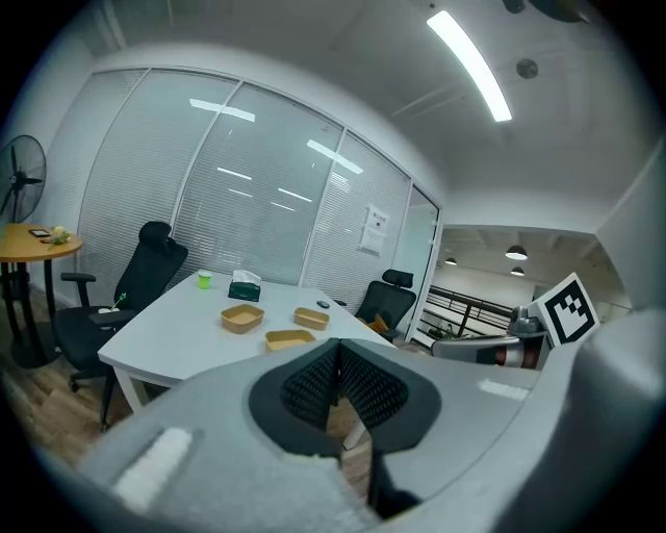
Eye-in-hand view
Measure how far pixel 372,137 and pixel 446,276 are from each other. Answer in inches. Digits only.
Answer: 143.9
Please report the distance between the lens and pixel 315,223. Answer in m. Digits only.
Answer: 1.327
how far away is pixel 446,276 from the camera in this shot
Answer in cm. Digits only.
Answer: 354.0
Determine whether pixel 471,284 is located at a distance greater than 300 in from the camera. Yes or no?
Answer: No.
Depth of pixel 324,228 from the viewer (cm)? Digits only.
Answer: 138.3
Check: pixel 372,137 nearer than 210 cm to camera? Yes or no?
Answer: Yes.
